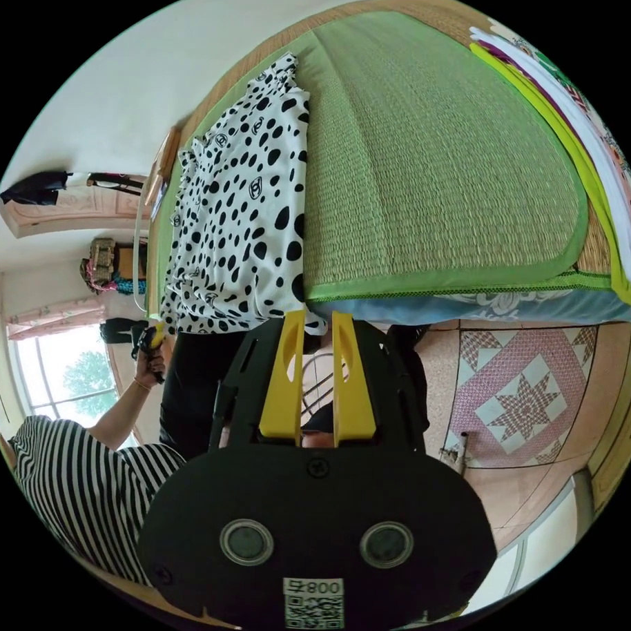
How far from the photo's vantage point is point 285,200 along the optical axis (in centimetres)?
20.8

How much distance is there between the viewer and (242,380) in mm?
74

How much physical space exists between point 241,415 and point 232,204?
0.329 m

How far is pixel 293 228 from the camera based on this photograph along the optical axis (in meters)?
0.200

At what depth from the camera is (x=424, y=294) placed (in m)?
0.142

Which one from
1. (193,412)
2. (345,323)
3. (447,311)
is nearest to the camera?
(345,323)

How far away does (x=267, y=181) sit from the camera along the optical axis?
22.7 centimetres

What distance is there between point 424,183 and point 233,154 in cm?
35.2

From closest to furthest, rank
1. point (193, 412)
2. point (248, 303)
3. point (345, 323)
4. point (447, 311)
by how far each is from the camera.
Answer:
point (345, 323) < point (447, 311) < point (248, 303) < point (193, 412)

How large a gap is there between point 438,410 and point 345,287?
2.379ft

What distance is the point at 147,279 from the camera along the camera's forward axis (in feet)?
2.928

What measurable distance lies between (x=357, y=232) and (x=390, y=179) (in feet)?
0.196

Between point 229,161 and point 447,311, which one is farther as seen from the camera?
point 229,161

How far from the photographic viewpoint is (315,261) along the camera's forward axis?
197mm

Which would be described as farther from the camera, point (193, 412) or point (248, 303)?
point (193, 412)

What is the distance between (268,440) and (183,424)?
45.6 cm

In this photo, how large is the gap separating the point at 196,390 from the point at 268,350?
0.396 m

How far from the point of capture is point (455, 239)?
0.122 meters

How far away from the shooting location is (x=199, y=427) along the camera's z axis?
0.345 m

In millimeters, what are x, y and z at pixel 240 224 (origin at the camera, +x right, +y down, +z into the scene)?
(-113, -136, 261)

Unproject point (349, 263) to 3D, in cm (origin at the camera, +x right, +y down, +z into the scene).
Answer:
(3.2, -4.9, 17.5)

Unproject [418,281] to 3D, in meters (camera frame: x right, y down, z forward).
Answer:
(0.083, -0.028, 0.142)

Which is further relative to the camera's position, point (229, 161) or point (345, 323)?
point (229, 161)
